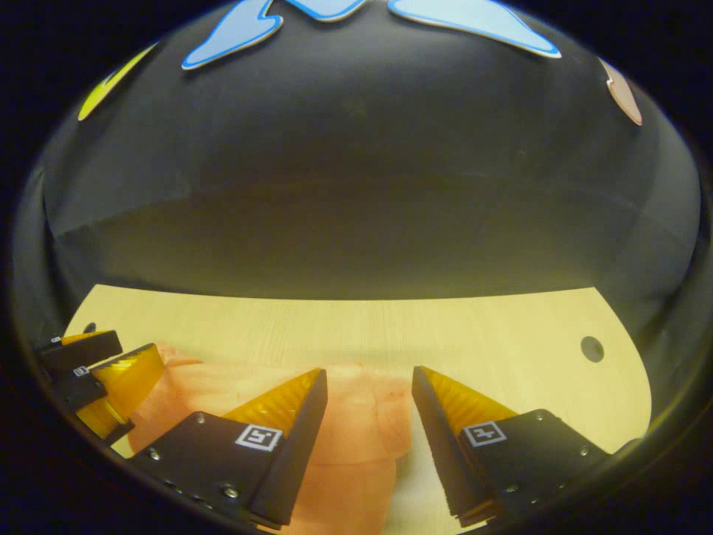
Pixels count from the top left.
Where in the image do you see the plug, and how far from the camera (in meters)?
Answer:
not in the image
Compute the norm of the vector from pixel (467, 141) to the table at (500, 342).
Answer:
0.322 metres
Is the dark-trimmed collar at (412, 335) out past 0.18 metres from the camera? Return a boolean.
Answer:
dark-trimmed collar not visible
